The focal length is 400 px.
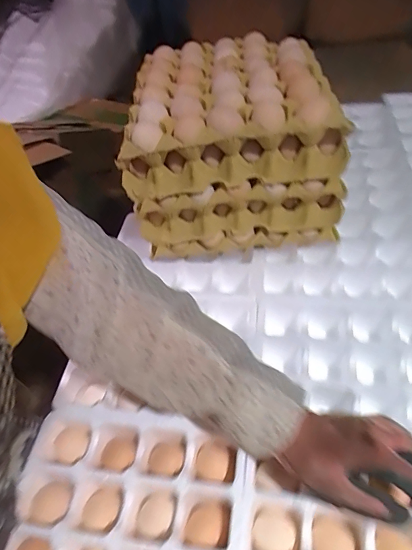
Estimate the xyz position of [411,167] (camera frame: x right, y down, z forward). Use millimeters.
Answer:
(333, -173, 646)

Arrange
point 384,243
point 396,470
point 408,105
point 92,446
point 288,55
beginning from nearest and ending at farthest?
point 396,470 → point 92,446 → point 288,55 → point 384,243 → point 408,105

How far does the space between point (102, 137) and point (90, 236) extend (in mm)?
1367

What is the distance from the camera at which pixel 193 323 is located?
368mm

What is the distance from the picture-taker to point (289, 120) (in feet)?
1.418

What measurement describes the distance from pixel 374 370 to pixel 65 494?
1.266ft

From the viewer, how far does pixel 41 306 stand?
12.55 inches

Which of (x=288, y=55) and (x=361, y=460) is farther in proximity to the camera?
(x=288, y=55)

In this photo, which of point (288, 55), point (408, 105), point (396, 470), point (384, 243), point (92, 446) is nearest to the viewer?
point (396, 470)

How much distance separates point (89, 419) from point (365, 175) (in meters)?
0.559

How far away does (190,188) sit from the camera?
0.505 m

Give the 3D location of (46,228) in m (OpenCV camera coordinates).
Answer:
(-0.113, -0.033, 0.282)

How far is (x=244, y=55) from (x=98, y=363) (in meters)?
0.454

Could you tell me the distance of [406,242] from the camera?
57.3 centimetres

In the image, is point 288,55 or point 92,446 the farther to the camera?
point 288,55

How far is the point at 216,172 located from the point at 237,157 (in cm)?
3.4

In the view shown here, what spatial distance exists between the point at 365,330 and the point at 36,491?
43.2 centimetres

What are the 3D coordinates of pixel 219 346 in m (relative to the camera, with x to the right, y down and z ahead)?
(0.013, 0.066, 0.369)

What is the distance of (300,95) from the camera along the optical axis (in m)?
0.457

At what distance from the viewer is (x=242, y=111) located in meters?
0.459

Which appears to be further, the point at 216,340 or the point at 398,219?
the point at 398,219

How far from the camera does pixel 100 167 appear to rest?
158.9 cm

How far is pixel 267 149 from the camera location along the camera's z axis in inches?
18.53
